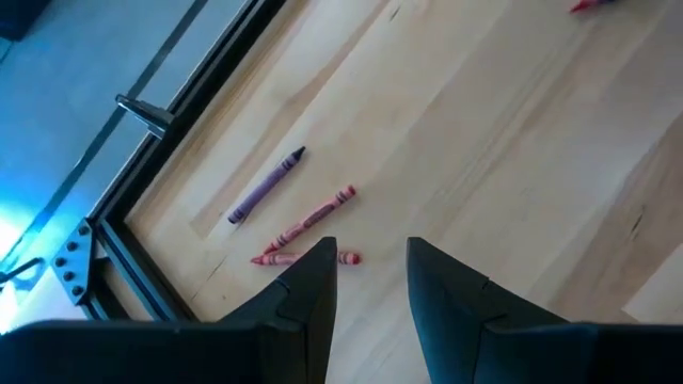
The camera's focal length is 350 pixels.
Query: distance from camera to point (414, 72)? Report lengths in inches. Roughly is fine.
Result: 11
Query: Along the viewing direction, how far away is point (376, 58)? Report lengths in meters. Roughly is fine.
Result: 0.29
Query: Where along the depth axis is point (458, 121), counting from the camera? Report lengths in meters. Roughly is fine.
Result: 0.26
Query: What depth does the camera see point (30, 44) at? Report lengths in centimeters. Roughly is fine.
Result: 205
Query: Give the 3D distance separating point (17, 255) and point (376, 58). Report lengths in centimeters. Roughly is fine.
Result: 225
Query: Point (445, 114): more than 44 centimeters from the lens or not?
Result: no
